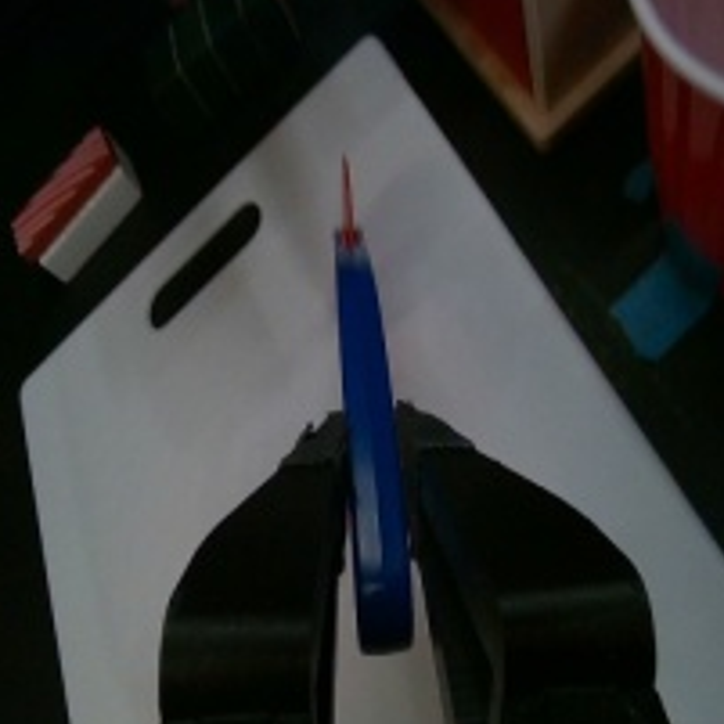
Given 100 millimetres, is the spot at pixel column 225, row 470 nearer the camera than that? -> No.
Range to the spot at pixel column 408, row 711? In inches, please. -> Around 8.3 inches.
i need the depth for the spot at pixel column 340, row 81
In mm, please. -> Around 334 millimetres.
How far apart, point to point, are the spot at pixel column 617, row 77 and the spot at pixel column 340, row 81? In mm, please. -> Around 153 millimetres.
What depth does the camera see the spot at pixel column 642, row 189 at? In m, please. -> Around 0.246 metres.
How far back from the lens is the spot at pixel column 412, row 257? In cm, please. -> Around 27.7 centimetres.
